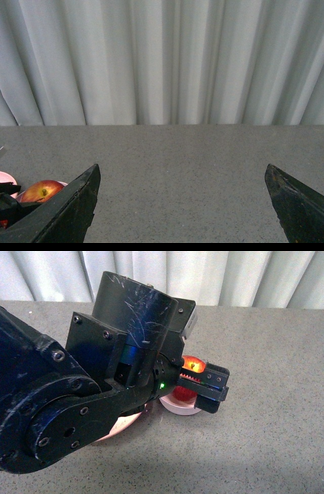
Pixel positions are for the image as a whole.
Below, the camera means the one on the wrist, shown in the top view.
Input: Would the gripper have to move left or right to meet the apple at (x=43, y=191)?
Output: left
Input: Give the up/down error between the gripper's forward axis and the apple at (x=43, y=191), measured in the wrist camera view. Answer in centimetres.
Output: down 20.3 centimeters
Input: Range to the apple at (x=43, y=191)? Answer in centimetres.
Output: 34.3 centimeters
